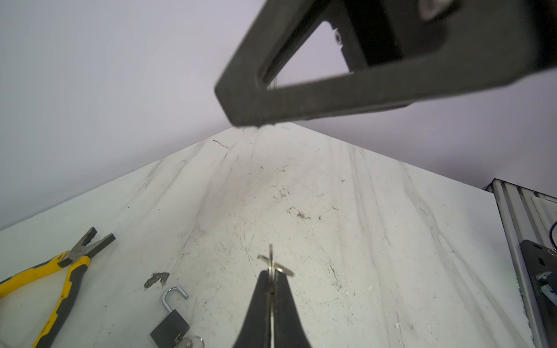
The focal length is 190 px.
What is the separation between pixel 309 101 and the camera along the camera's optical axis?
0.06 metres

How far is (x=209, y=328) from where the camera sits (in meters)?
0.24

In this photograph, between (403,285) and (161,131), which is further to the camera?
(161,131)

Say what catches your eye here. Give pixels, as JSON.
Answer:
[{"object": "key", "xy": [271, 262]}]

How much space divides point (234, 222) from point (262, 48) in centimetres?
33.5

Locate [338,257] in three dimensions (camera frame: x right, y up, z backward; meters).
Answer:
(0.107, -0.131, -0.320)

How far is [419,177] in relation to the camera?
0.50m

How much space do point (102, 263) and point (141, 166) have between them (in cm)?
25.7

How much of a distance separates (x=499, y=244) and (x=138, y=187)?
0.71 meters

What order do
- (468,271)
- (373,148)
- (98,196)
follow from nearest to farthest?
(468,271) < (98,196) < (373,148)

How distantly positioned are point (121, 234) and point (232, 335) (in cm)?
24.6

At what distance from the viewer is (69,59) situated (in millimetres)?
338

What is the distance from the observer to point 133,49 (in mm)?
403

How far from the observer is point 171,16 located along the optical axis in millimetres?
435

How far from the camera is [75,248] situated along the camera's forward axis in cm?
29.3

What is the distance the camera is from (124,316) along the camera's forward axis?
24.4 centimetres

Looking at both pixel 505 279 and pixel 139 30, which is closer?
pixel 505 279

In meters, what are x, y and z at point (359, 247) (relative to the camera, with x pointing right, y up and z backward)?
(0.148, -0.122, -0.336)
